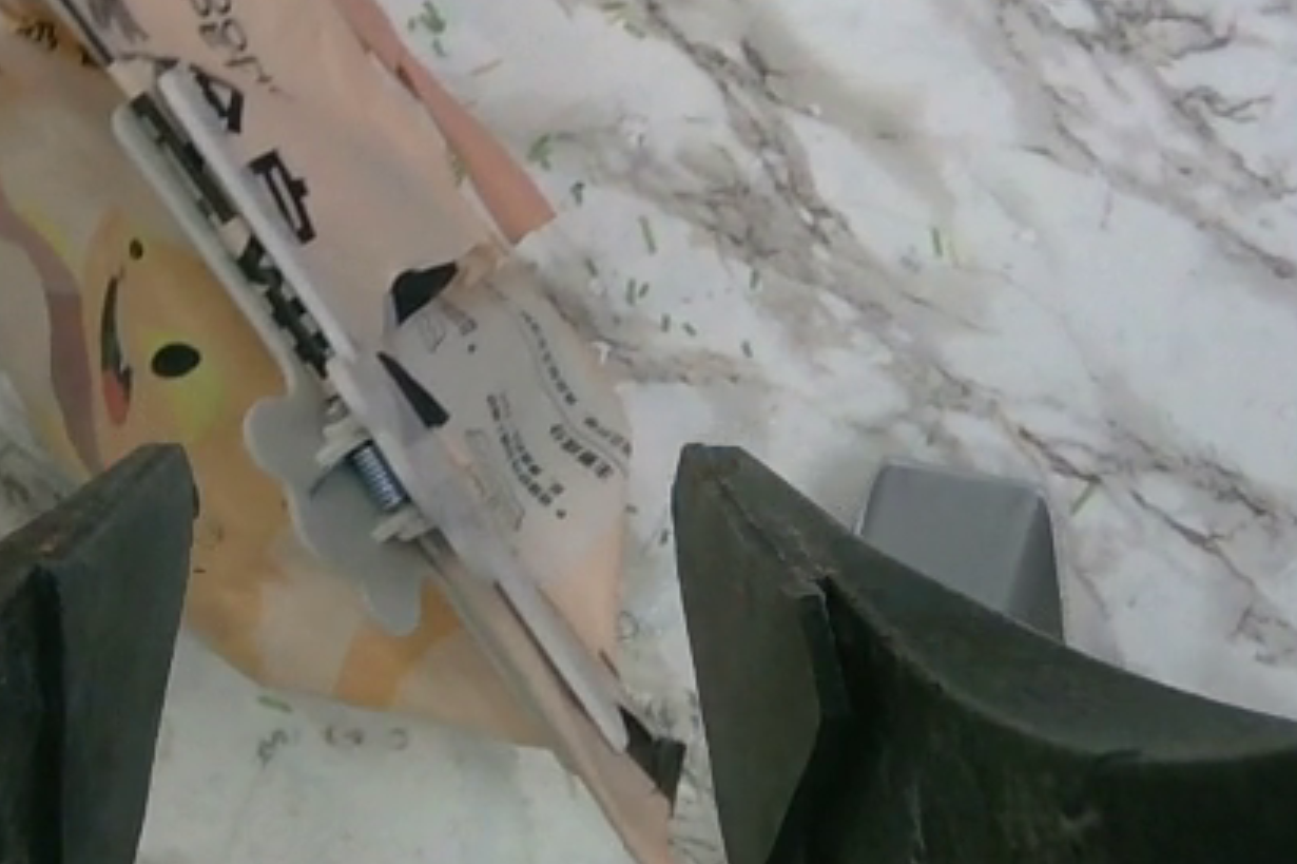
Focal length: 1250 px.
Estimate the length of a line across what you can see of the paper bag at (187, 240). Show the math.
Actual span ~ 12.6 cm
Endpoints: (4, 362), (429, 80)
Span in pixels = sqrt((429 - 4)**2 + (362 - 80)**2) = 510 px
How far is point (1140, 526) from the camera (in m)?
0.387
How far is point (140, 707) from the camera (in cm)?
12.5
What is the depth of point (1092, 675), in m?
0.079
